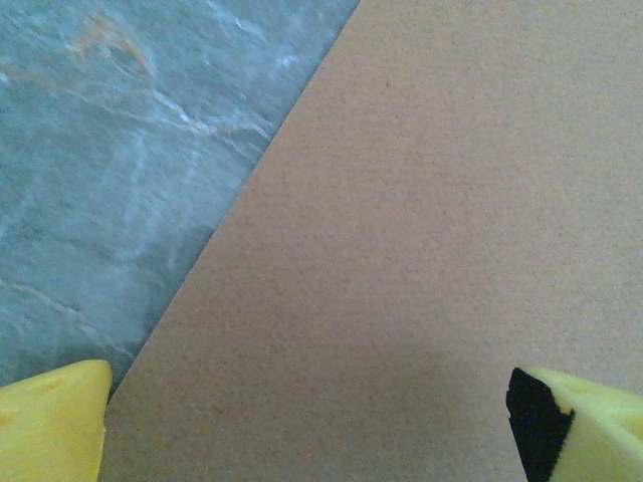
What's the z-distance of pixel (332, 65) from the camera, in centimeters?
11.5 centimeters
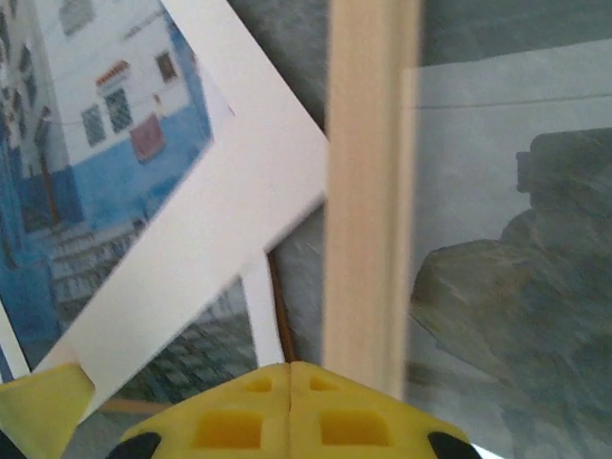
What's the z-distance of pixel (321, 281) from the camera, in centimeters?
16.6 centimeters
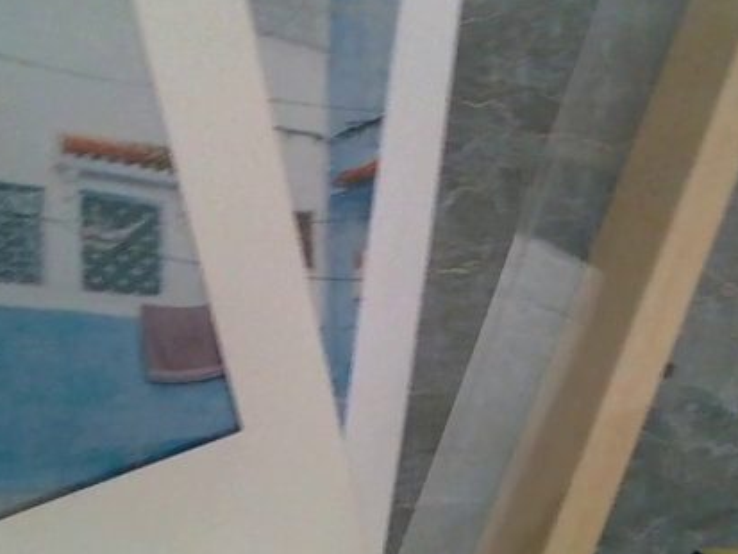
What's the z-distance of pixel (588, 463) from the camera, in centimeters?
19.4 centimeters
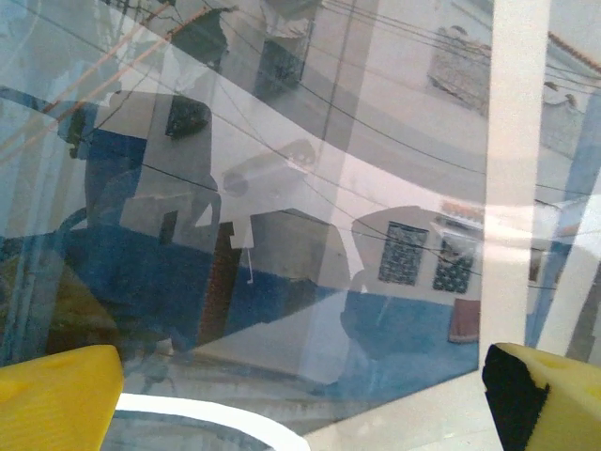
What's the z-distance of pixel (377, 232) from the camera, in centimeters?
11.9 centimeters
